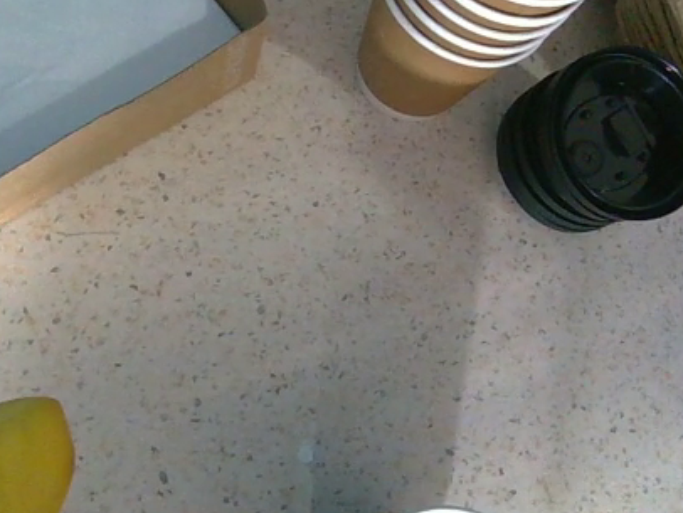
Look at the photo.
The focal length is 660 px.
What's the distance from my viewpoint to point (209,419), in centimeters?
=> 31.3 cm
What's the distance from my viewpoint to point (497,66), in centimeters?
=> 28.8 cm
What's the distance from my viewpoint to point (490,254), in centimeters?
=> 36.6 cm
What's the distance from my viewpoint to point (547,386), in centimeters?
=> 35.5 cm
